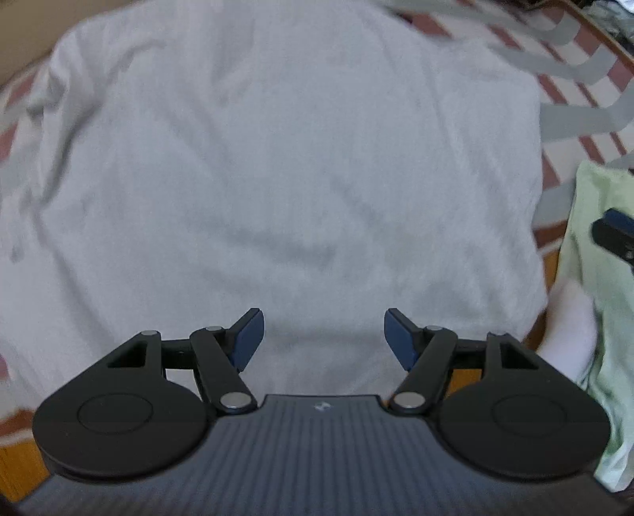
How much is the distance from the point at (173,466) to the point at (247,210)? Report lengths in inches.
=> approx. 6.8 in
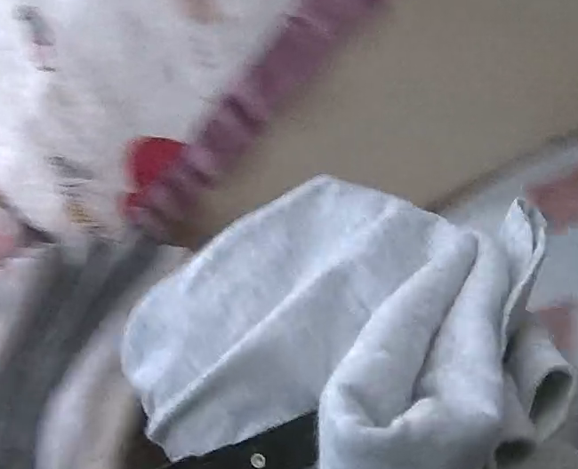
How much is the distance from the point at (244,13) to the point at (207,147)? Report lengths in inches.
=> approx. 6.4 in
